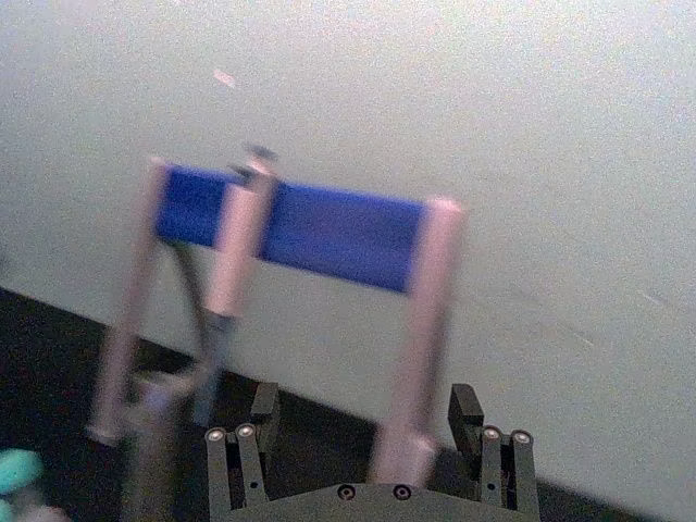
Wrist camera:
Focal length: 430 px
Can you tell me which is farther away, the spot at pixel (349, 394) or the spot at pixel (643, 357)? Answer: the spot at pixel (349, 394)
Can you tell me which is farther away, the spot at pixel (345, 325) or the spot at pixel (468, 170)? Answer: the spot at pixel (345, 325)
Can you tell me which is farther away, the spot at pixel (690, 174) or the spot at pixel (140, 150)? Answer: the spot at pixel (140, 150)
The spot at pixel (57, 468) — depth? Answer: ~15.1 in
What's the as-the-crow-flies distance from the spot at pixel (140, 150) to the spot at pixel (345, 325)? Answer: ~13.8 in
